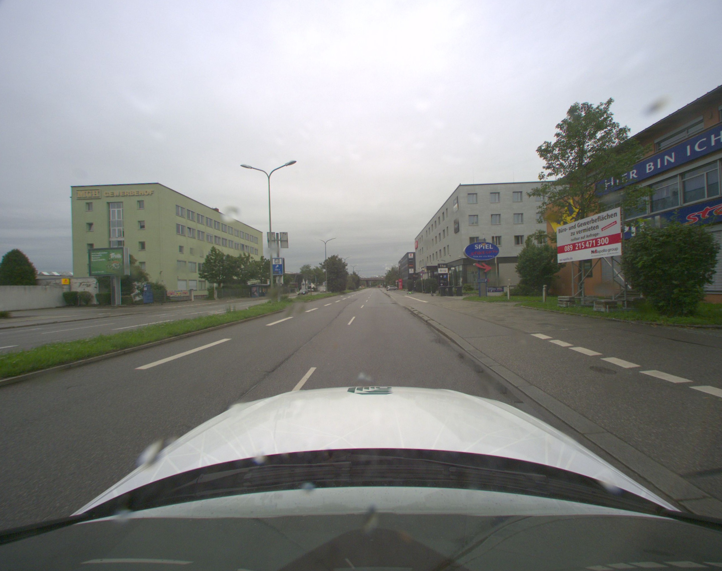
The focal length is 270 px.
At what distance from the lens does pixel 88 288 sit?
98.9ft

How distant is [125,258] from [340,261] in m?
35.4

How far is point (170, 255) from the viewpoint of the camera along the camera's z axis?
45.9 metres

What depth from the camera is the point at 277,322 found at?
12.0 m

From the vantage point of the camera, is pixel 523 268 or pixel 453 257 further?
pixel 453 257

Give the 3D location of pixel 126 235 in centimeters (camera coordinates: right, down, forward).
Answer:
(-3893, -778, 4380)

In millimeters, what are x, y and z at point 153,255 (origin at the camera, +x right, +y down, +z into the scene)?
(-34147, -4448, 43493)

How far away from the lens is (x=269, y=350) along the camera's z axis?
6.56 m

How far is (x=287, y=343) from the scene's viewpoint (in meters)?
7.42

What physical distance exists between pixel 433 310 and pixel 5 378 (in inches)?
563

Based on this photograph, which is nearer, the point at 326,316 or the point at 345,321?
the point at 345,321

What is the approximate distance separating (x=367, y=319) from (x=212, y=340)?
21.8ft

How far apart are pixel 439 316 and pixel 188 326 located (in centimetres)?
960

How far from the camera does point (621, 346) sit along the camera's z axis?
537 cm

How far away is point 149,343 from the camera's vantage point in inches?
283

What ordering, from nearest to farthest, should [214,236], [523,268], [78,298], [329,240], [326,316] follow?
1. [326,316]
2. [523,268]
3. [78,298]
4. [329,240]
5. [214,236]

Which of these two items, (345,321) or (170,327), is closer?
(170,327)

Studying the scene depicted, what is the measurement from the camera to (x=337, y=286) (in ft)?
185

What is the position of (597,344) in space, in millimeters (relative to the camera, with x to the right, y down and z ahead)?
(4913, 1264, 5746)

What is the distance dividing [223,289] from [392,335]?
44.2m

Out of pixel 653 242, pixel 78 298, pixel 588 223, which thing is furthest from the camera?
pixel 78 298

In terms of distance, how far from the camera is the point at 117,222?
151ft

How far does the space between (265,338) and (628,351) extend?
868cm
